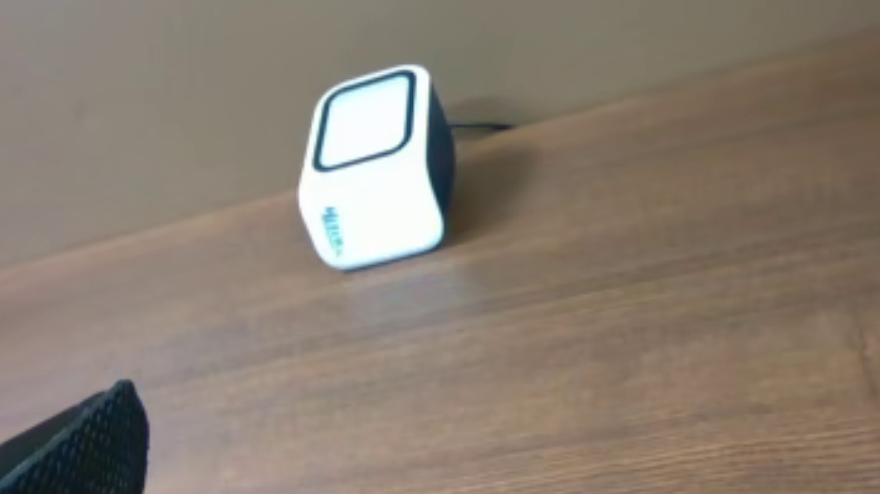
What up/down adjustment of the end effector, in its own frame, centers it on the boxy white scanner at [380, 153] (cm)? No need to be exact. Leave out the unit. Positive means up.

-15

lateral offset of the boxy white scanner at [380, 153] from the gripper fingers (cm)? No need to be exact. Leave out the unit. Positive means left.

10

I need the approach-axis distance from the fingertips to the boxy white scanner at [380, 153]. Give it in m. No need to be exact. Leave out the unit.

0.39

